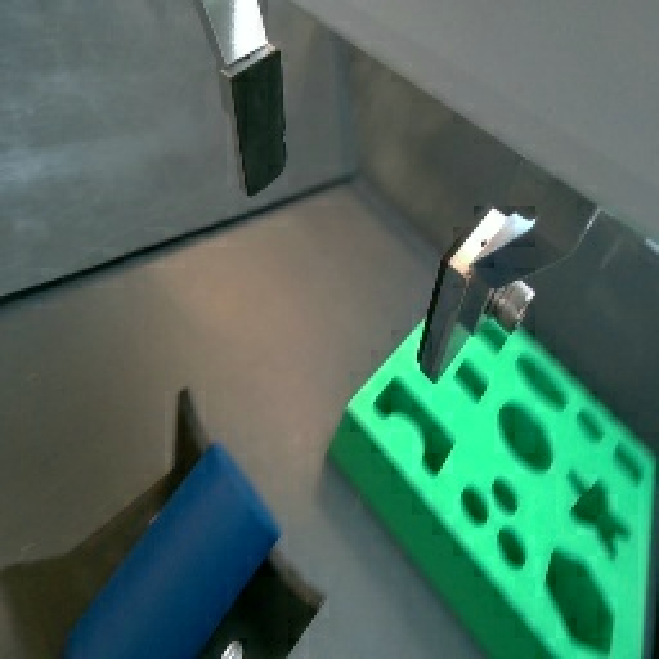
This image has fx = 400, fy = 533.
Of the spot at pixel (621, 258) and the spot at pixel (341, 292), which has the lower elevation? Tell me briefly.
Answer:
It's the spot at pixel (341, 292).
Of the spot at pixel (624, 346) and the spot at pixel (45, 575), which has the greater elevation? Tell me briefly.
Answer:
The spot at pixel (624, 346) is higher.
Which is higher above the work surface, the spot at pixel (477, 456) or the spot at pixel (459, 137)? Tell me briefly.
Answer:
The spot at pixel (459, 137) is higher.
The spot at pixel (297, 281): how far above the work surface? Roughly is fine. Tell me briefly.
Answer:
It's 0 millimeters up.
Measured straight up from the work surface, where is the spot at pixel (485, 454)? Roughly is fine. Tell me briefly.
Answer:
Its height is 49 millimeters.
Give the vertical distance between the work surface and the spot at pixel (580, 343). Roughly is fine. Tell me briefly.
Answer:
It's 41 millimeters up.
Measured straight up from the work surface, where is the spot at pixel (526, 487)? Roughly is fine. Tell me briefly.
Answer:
Its height is 50 millimeters.
